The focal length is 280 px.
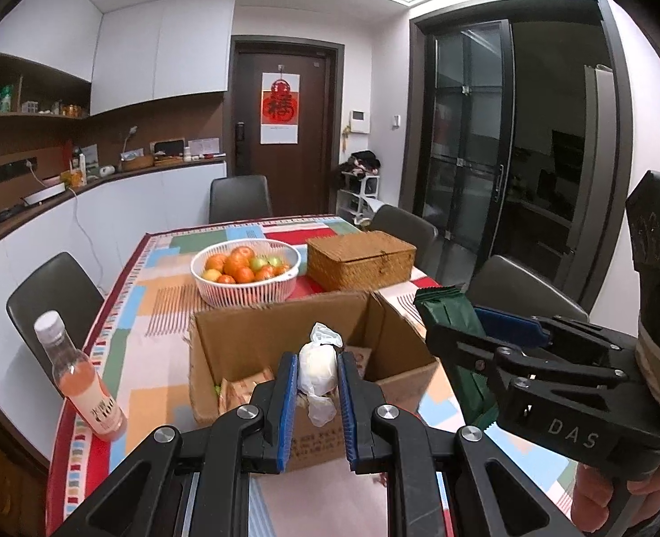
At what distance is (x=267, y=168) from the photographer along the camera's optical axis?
230.6 cm

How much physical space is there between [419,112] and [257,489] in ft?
7.141

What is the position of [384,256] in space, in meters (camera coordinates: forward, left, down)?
(0.643, -0.128, -0.028)

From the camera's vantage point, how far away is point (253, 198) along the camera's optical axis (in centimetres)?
164.9

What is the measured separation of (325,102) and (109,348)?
2.515 m

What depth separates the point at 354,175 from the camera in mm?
2194

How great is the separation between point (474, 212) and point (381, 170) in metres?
0.948

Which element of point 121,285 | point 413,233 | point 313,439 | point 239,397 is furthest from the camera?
point 413,233

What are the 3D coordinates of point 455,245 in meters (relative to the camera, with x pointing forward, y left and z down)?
(1.742, -0.853, -0.166)

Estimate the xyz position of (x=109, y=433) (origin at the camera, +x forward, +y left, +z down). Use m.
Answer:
(0.233, 0.298, 0.217)

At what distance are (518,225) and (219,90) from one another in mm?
3353

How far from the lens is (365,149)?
2379mm

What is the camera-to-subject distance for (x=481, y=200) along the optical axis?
4.790 ft

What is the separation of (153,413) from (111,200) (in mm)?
1856

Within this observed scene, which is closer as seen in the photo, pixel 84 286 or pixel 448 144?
pixel 84 286

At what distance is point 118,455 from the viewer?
0.723 feet

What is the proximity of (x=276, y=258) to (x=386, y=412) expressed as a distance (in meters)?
0.649

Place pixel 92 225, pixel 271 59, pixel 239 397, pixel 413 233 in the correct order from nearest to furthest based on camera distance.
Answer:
pixel 239 397
pixel 413 233
pixel 92 225
pixel 271 59

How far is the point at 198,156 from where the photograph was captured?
5.892 feet

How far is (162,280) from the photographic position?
651 mm

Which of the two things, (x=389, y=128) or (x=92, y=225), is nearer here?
(x=92, y=225)

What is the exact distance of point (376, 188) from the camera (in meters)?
2.286

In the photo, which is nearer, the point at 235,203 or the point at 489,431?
the point at 489,431
